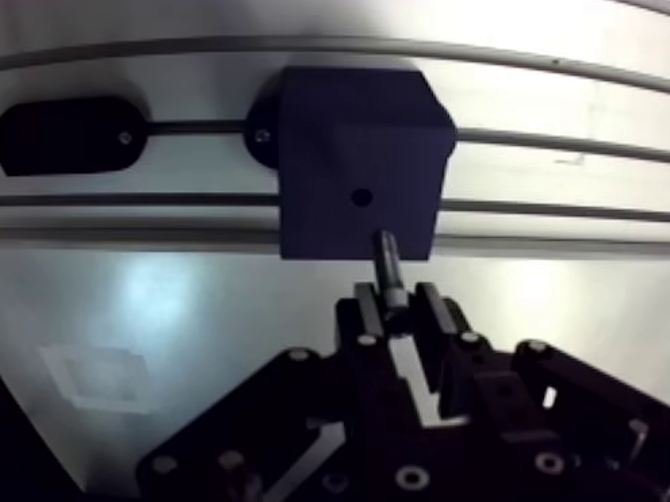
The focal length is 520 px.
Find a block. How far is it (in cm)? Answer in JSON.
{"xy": [355, 127], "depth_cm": 21.2}
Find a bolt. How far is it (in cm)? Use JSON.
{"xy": [389, 268], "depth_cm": 18.7}
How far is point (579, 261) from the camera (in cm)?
33.2
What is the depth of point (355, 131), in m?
0.21
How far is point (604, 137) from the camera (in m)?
0.28
